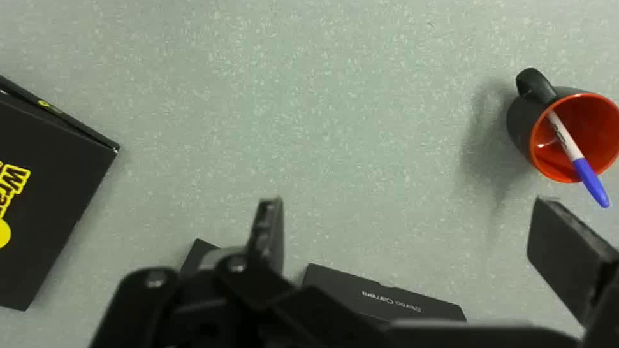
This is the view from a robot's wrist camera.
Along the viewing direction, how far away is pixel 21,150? Its depth is about 50.6 cm.
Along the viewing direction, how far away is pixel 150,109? Its depth is about 53.0 cm.
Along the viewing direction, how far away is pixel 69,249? Its depth is about 59.7 cm.
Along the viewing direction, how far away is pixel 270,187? Its depth is about 56.4 cm.
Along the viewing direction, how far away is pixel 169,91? Its depth is about 52.2 cm.
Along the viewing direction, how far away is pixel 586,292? Its depth is about 12.8 cm.
